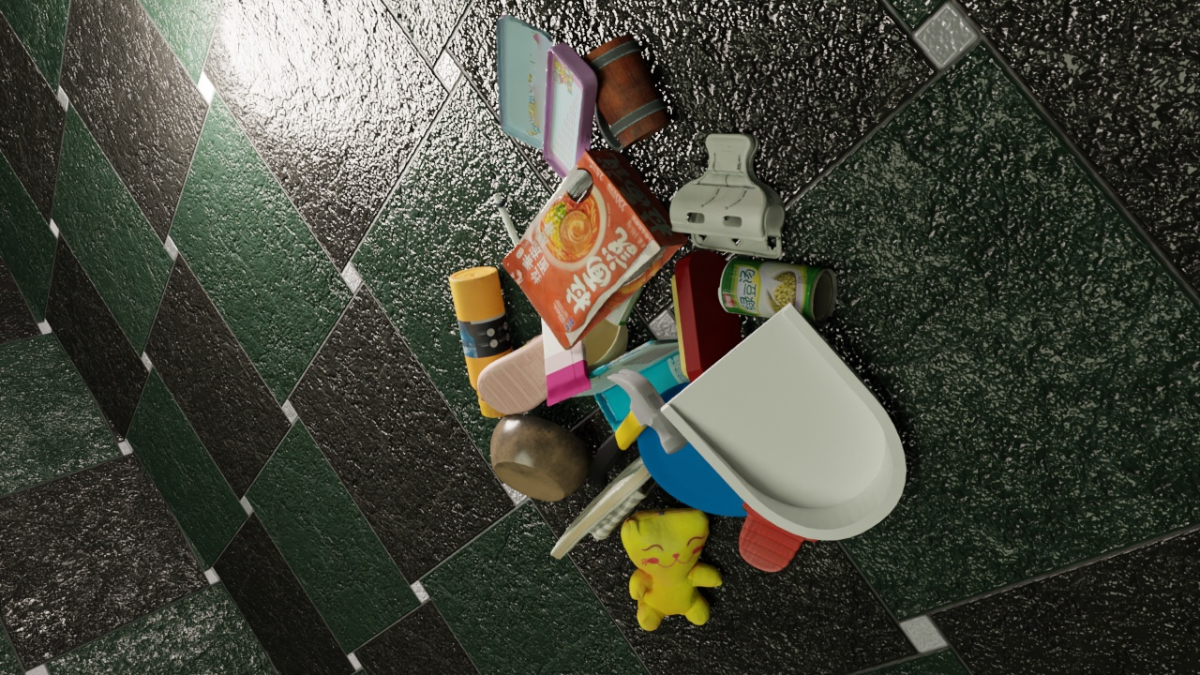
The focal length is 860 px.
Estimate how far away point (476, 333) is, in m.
1.323
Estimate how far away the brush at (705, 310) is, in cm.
103.7
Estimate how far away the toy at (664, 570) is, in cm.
125.5
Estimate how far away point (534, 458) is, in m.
1.287
